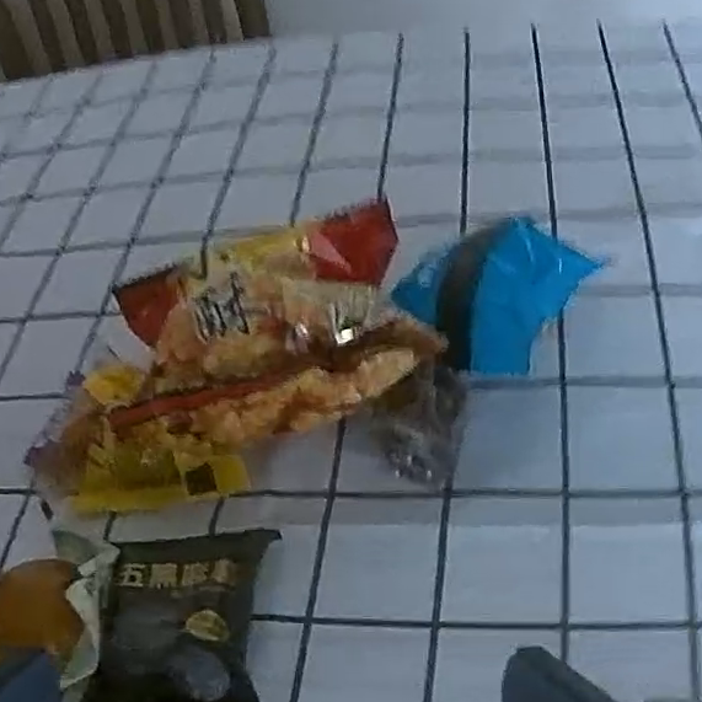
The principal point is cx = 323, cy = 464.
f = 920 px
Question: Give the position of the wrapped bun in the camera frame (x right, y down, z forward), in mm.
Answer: (-73, 47, 253)

